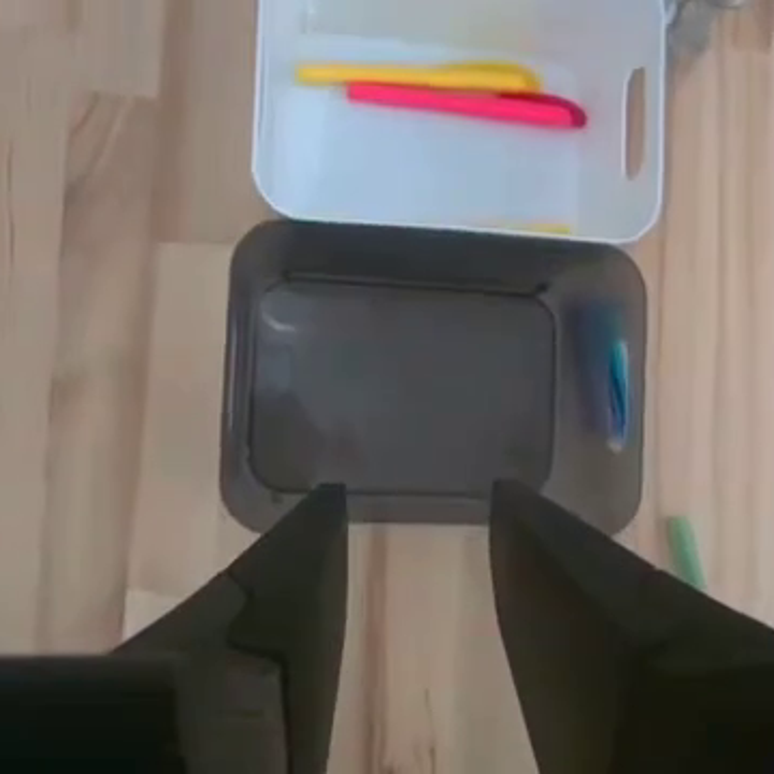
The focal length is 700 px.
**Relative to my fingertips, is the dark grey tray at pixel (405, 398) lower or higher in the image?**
higher

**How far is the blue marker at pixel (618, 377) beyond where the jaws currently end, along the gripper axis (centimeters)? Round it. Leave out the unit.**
29

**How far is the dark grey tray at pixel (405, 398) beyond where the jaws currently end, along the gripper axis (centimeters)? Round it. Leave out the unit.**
27

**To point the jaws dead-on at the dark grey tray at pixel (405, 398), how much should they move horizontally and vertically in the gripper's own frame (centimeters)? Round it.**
right by 2, down by 9

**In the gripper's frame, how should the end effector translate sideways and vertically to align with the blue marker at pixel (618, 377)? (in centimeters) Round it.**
right by 14, down by 8

